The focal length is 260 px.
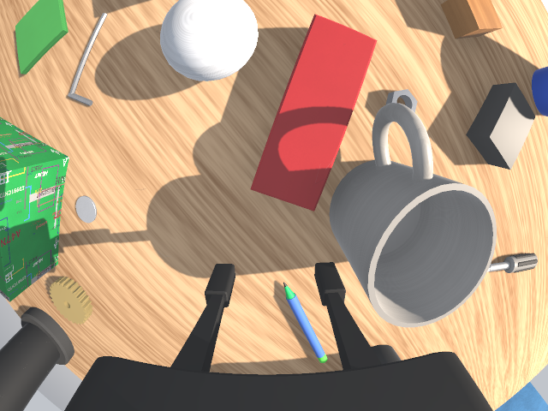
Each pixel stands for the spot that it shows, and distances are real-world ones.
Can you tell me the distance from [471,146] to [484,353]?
30.6cm

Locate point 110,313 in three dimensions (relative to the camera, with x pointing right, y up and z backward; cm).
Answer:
(-16.7, -11.1, -21.4)

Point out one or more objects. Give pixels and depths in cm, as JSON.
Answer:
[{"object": "coin", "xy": [86, 209], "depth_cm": 18.1}, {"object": "ball", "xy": [208, 38], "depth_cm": 10.4}, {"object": "hex key", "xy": [83, 63], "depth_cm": 14.7}, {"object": "pen", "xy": [305, 324], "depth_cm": 20.3}, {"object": "block", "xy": [313, 113], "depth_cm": 14.2}, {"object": "mug", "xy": [424, 241], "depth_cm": 16.7}]

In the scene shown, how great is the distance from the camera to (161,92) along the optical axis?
16.0cm

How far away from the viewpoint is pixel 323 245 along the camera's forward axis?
0.628 ft

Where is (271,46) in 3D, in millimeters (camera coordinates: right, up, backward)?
(-1, 106, -152)

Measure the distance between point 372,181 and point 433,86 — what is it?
10.4cm

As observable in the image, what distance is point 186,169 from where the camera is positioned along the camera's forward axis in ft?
0.57

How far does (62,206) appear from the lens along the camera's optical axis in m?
0.18

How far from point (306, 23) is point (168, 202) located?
0.16 meters

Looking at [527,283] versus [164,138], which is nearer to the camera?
[164,138]

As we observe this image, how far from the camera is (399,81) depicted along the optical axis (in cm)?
15.7

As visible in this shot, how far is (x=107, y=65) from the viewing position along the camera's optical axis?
151 mm

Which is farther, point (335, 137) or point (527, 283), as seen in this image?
point (527, 283)

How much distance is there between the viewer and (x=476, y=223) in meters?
0.11

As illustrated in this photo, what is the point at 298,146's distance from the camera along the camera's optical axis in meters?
0.15

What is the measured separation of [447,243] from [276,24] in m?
0.18

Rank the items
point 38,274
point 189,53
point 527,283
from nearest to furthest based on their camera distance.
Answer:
point 189,53
point 38,274
point 527,283
